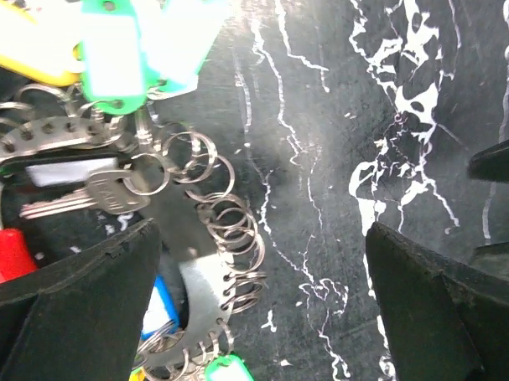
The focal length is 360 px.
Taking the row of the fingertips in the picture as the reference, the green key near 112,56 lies above it.
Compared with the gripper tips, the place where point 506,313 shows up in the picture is lower.
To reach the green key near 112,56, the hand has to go left.
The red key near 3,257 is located 4in from the end effector's fingertips.
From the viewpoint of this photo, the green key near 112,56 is 5in away.
